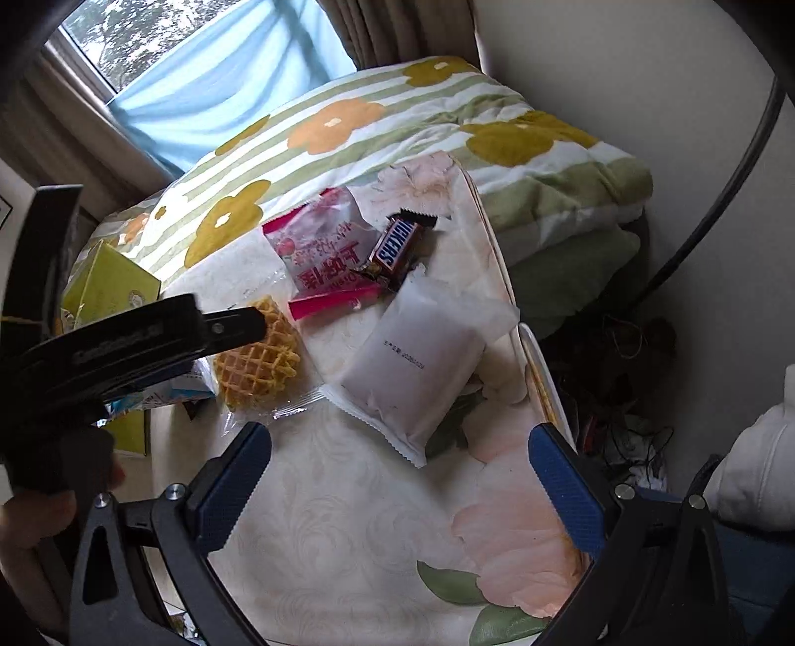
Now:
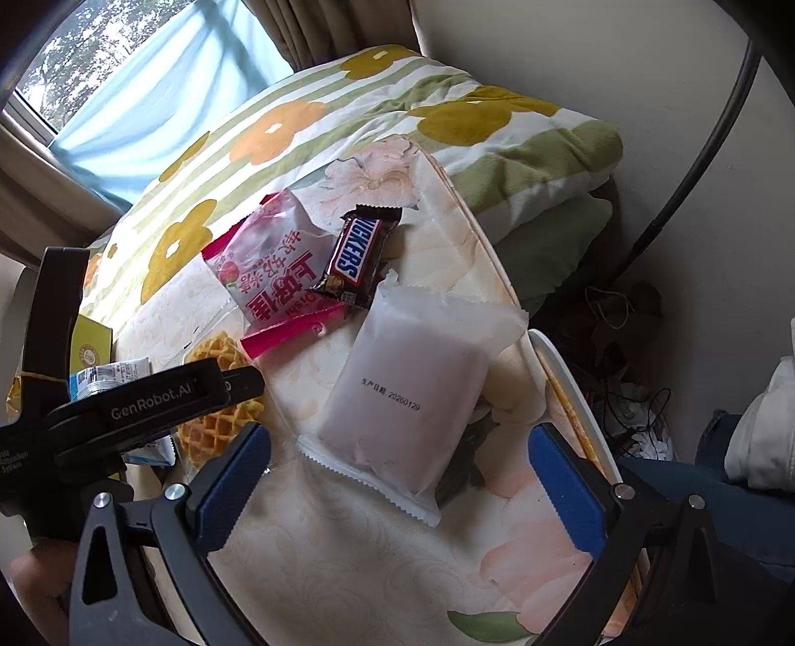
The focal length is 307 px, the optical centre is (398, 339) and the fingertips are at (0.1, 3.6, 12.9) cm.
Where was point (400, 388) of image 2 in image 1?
[412, 350]
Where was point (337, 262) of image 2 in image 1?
[378, 252]
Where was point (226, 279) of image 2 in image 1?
[283, 252]
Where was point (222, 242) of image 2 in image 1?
[283, 221]
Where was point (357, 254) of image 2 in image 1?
[396, 248]
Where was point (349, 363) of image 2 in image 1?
[374, 331]
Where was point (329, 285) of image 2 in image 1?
[369, 269]
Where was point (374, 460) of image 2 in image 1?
[382, 406]
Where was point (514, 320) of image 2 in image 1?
[508, 314]
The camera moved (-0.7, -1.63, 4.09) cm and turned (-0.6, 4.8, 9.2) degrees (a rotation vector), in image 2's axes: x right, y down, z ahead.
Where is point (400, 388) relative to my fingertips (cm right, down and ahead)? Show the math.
In image 1: (412, 350)
Lens distortion: small
With the camera's turn undone = (412, 350) rotated by (0.6, -4.8, -9.2) degrees = (388, 346)
Disparity in y = 346 - 388 = -42 px
Pixels from centre = 346 - 339 = 7 px
Depth = (focal length * move down - pixels from centre * move ahead) / disparity = (307 * (-1.63) - 7 * 4.09) / (-42) = (-500.41 - 28.63) / (-42) = -529.04 / (-42) = 12.6 cm
Right of the camera = (x - centre x) * depth / focal length = (400 - 398) * 12.6 / 307 = 0.1 cm
Down from the camera = (y - centre y) * depth / focal length = (388 - 339) * 12.6 / 307 = 2.0 cm
Offset = (right, down, depth) - fingertips = (0.1, 2.0, 12.6) - (0.1, 3.6, 12.9) = (0.0, -1.6, -0.3) cm
Between the fingers? maybe
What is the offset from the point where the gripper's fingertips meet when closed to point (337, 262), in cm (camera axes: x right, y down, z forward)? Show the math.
In image 1: (378, 252)
Lens distortion: small
With the camera's turn undone = (378, 252) rotated by (0.6, -4.8, -9.2) degrees = (338, 254)
Disparity in y = 254 - 262 = -8 px, too small to triangulate
Depth by eye: about 17.2 cm
Right of the camera: about -3.6 cm
Down from the camera: about -4.5 cm
Offset = (right, down, depth) - fingertips = (-3.6, -4.5, 17.2) - (0.1, 3.6, 12.9) = (-3.7, -8.1, 4.3) cm
Between the fingers? no
